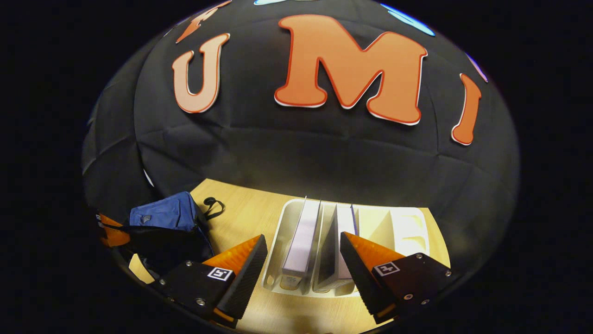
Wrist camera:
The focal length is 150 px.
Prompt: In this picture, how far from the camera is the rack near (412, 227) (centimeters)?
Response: Looks like 23.6 centimeters.

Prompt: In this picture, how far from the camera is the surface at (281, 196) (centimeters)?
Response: Looks like 57.4 centimeters.

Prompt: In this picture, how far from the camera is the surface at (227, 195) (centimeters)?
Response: Looks like 56.8 centimeters.

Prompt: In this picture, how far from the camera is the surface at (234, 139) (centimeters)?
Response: Looks like 41.9 centimeters.

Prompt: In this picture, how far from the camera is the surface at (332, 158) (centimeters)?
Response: Looks like 40.4 centimeters.

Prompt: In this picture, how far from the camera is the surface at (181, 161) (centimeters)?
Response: Looks like 57.8 centimeters.

